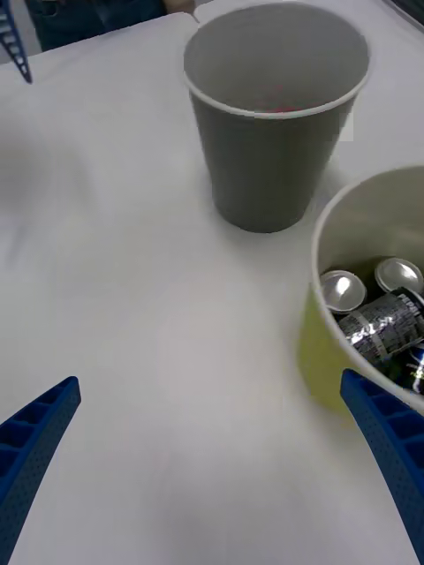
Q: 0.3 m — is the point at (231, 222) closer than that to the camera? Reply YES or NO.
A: NO.
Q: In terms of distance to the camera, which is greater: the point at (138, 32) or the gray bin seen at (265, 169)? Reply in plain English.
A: The farther one is the point at (138, 32).
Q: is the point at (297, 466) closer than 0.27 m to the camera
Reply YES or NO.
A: NO.
